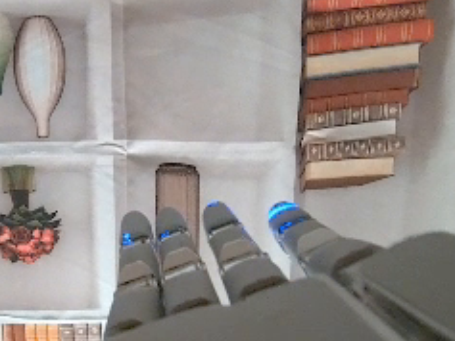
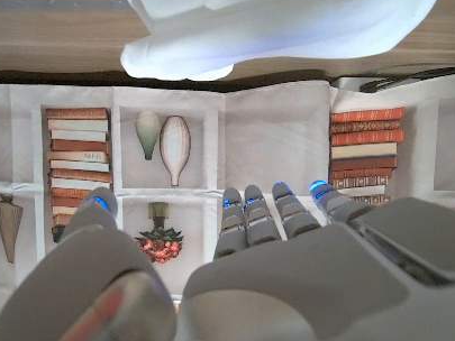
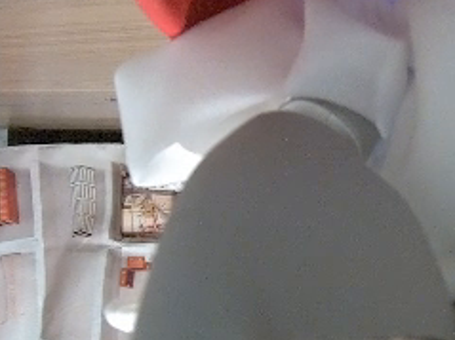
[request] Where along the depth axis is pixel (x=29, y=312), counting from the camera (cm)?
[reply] Around 103 centimeters.
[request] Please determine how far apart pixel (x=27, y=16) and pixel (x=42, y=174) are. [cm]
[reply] Around 76 centimeters.
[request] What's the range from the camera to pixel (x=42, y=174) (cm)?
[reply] Around 104 centimeters.
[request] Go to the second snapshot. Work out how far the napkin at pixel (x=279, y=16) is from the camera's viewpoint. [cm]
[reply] Around 13 centimeters.
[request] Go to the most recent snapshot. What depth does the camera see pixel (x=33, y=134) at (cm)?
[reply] Around 109 centimeters.
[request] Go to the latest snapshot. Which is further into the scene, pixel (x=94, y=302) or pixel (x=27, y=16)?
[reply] Pixel (x=94, y=302).
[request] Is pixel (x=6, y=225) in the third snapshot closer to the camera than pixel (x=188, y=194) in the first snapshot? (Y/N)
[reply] N.
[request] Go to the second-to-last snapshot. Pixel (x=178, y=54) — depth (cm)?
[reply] Around 16 centimeters.
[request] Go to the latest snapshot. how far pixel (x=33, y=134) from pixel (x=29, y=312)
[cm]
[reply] Around 35 centimeters.
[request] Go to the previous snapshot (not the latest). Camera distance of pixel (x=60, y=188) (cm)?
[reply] Around 47 centimeters.
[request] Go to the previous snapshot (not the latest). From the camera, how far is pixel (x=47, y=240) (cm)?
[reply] Around 47 centimeters.
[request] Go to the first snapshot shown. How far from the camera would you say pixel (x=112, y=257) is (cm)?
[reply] Around 52 centimeters.
